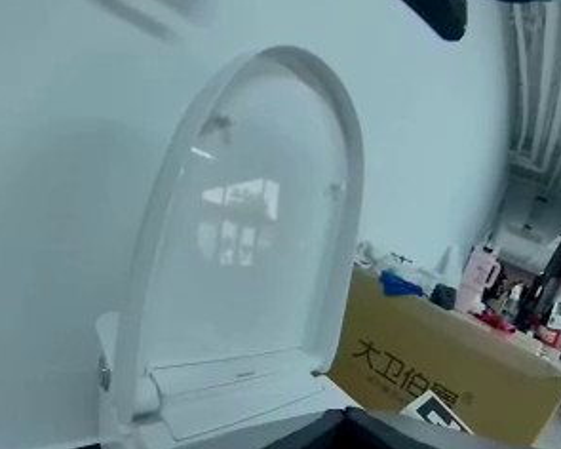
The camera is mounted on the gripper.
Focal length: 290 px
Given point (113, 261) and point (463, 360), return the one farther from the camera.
Point (463, 360)
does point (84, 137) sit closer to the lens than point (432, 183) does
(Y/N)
Y
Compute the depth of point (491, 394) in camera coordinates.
About 52.8 centimetres
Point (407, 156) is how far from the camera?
About 109.4 centimetres
